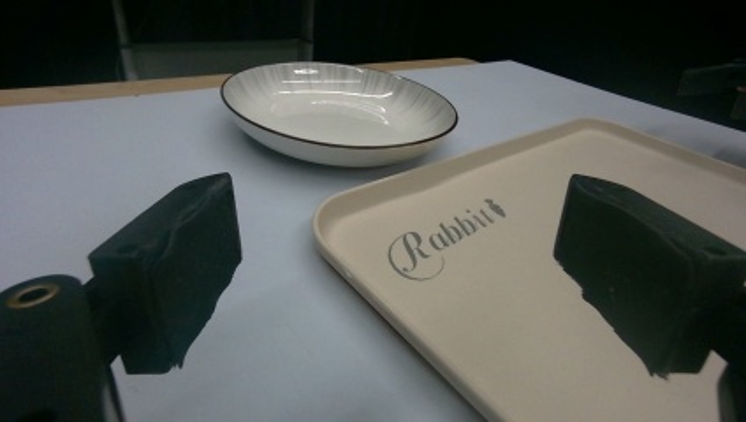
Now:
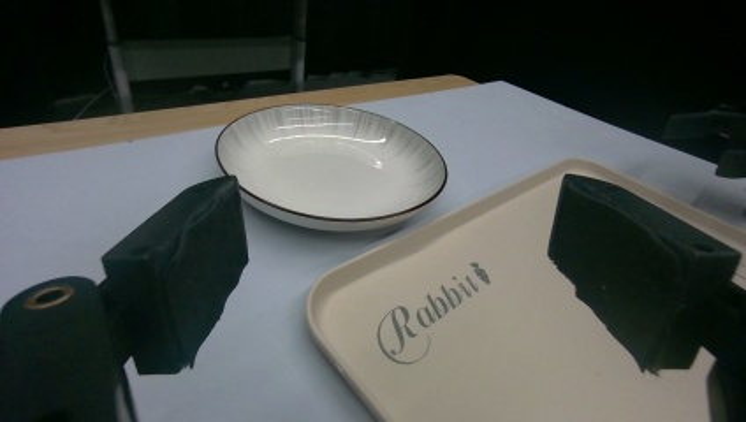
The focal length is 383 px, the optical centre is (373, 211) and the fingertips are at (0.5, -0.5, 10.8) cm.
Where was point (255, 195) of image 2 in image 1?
[258, 124]
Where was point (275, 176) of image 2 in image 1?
[281, 124]
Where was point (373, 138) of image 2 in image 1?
[382, 92]
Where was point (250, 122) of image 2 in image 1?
[256, 74]
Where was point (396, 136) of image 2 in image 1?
[405, 91]
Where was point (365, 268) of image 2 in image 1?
[374, 198]
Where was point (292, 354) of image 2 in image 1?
[300, 270]
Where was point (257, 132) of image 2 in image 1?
[263, 84]
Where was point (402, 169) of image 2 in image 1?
[411, 121]
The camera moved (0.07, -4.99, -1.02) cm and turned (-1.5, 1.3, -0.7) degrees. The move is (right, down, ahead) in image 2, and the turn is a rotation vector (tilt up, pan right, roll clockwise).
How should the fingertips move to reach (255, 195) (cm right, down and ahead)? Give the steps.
Same point in image 1: (258, 124)
Lens distortion: small
Corrected for the turn = (258, 124) rotated by (1.5, -1.3, 0.7) degrees = (249, 111)
Shift in y = 111 - 195 = -84 px
Pixels from centre = 111 - 211 = -100 px
Depth = (focal length · move down - pixels from centre · move ahead) / shift = (383 · (-4.99) - (-100) · (-1.02)) / (-84) = (-1911.17 - 102) / (-84) = -2013.17 / (-84) = 24.0 cm
Right of the camera = (x - centre x) · depth / focal length = (255 - 373) · 24.0 / 383 = -7.4 cm
Down from the camera = (y - centre y) · depth / focal length = (195 - 211) · 24.0 / 383 = -1.0 cm
From the fingertips = (right, down, depth) - fingertips = (-7.4, -1.0, 24.0) - (0.5, -0.5, 10.8) = (-7.9, -0.5, 13.2) cm
Is that point where the fingertips would close? no
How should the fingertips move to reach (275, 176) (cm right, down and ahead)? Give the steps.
Same point in image 1: (281, 124)
Lens distortion: small
Corrected for the turn = (281, 124) rotated by (1.5, -1.3, 0.7) degrees = (272, 112)
Shift in y = 112 - 176 = -64 px
Pixels from centre = 112 - 211 = -99 px
Depth = (focal length · move down - pixels from centre · move ahead) / shift = (383 · (-4.99) - (-99) · (-1.02)) / (-64) = (-1911.17 - 100.98) / (-64) = -2012.15 / (-64) = 31.4 cm
Right of the camera = (x - centre x) · depth / focal length = (275 - 373) · 31.4 / 383 = -8.0 cm
Down from the camera = (y - centre y) · depth / focal length = (176 - 211) · 31.4 / 383 = -2.9 cm
From the fingertips = (right, down, depth) - fingertips = (-8.0, -2.9, 31.4) - (0.5, -0.5, 10.8) = (-8.5, -2.4, 20.6) cm
Is that point where the fingertips would close? no
